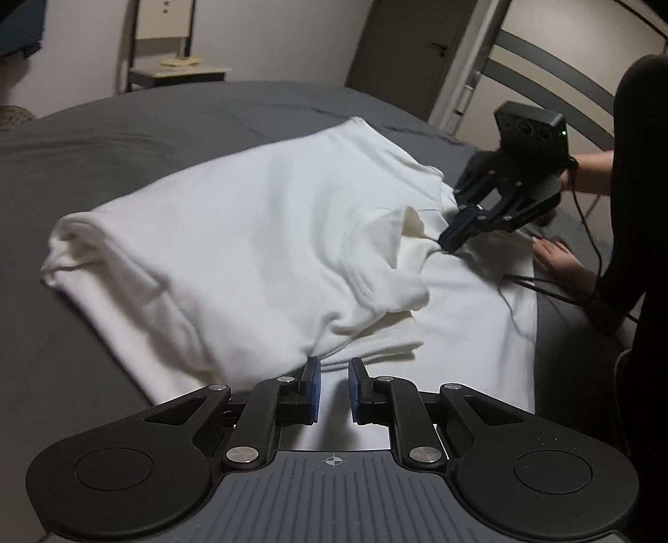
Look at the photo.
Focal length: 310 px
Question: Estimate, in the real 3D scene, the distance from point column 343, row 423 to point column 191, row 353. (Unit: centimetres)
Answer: 8.3 centimetres

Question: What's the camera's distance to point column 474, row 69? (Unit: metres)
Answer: 1.788 metres

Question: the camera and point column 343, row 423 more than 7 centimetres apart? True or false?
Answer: true

